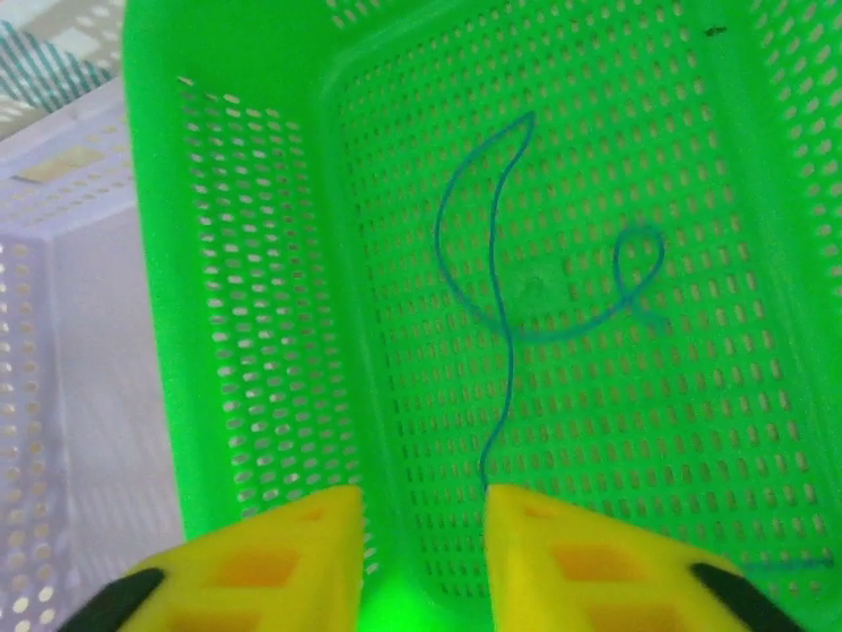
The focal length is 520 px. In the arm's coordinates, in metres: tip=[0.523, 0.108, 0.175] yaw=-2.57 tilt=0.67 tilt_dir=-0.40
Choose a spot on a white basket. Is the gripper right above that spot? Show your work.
White basket: pixel (88, 507)
Where the gripper would land: (558, 419)
Gap right in the picture ~ -0.342 m
Gap up in the picture ~ -0.079 m
Picture right, in the arm's axes = (cos(yaw), sin(yaw)) = (cos(-2.57), sin(-2.57)) = (-0.841, -0.541)
Picture up, in the arm's axes = (-sin(yaw), cos(yaw)) = (0.541, -0.841)
Move = gap right * picture right + gap up * picture up = -0.342 * (-0.841, -0.541) + (-0.079) * (0.541, -0.841) = (0.245, 0.251) m
Target = tip + move = (0.523, 0.108) + (0.245, 0.251) = (0.768, 0.359) m
Distance to move = sqrt(0.245**2 + 0.251**2) = 0.351 m
Lined up (within 0.02 m)? 0.351 >= 0.02, so no
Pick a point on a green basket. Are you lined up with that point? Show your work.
Green basket: pixel (303, 131)
Where the gripper would land: (558, 419)
Gap right in the picture ~ -0.126 m
Gap up in the picture ~ 0.150 m
Picture right, in the arm's axes = (cos(yaw), sin(yaw)) = (cos(-2.57), sin(-2.57)) = (-0.841, -0.541)
Picture up, in the arm's axes = (-sin(yaw), cos(yaw)) = (0.541, -0.841)
Move = gap right * picture right + gap up * picture up = -0.126 * (-0.841, -0.541) + 0.150 * (0.541, -0.841) = (0.187, -0.058) m
Target = tip + move = (0.523, 0.108) + (0.187, -0.058) = (0.710, 0.050) m
Distance to move = sqrt(0.187**2 + (-0.058)**2) = 0.196 m
Lined up (within 0.02 m)? 0.196 >= 0.02, so no
